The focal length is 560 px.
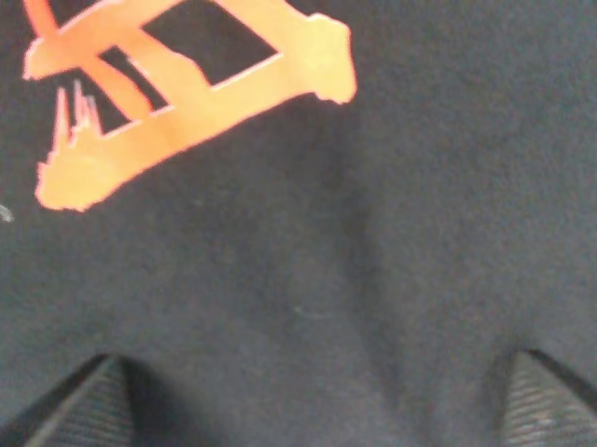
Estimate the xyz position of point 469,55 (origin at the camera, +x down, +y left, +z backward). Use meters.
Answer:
(-0.029, -0.029, -0.096)

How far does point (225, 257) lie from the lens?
11.3 cm

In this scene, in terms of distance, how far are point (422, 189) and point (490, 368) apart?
43mm

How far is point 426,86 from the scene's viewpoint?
0.322 ft

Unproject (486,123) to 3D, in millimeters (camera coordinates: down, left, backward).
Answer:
(-18, -34, -100)

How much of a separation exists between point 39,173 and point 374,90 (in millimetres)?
64

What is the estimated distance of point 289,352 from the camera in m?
0.121

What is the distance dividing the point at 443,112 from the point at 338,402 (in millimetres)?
67

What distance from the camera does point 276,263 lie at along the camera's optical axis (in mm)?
113

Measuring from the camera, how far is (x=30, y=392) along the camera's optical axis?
127 mm

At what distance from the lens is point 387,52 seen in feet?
0.315

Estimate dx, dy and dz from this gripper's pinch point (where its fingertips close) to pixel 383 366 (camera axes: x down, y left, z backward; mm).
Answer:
(-1, -14, -1)

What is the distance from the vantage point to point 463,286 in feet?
0.370

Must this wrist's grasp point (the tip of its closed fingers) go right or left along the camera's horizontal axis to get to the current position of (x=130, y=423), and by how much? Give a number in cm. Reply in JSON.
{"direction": "left", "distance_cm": 3.9}

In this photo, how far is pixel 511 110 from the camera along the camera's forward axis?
0.326 feet

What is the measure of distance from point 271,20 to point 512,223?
5.8 centimetres

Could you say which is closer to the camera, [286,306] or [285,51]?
[285,51]

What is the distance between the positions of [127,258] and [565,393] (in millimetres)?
84

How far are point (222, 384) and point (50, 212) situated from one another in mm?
51

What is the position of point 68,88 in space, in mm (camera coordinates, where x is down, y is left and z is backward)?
(-25, 40, -101)

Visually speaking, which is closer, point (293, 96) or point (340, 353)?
point (293, 96)

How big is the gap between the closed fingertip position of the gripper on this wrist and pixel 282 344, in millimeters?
10

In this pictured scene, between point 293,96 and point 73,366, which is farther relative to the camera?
point 73,366

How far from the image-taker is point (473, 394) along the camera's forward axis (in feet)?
0.403
